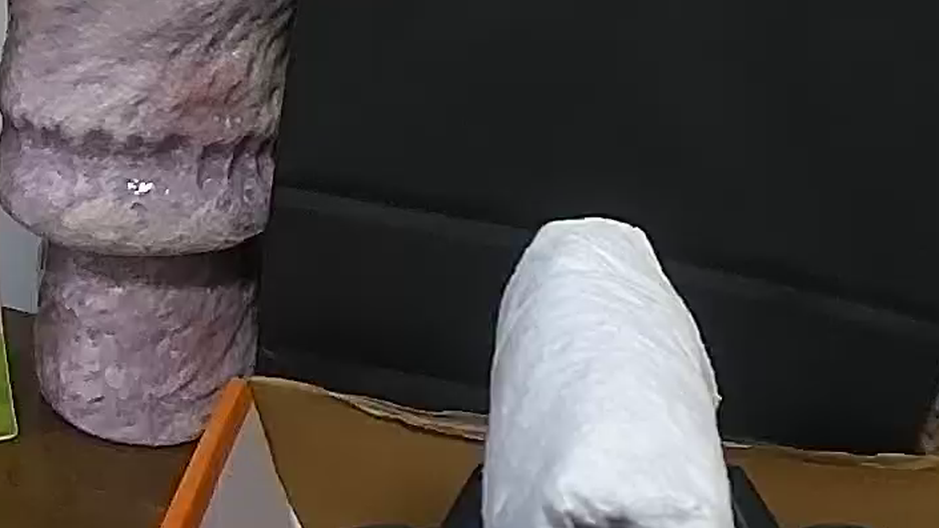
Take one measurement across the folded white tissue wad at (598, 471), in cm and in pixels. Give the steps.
True span ≈ 3.0 cm
Edges: (482, 471), (726, 471)
Apparent span = 726 - 482 = 244 px
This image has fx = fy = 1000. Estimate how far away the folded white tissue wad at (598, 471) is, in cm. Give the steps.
Depth = focal length * true span / apparent span = 1000 * 3.0 / 244 = 12.3 cm
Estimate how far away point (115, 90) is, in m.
0.312
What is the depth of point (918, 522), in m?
0.368
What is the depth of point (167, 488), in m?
0.361
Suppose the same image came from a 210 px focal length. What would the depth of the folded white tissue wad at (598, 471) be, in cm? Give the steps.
Depth = focal length * true span / apparent span = 210 * 3.0 / 244 = 2.6 cm
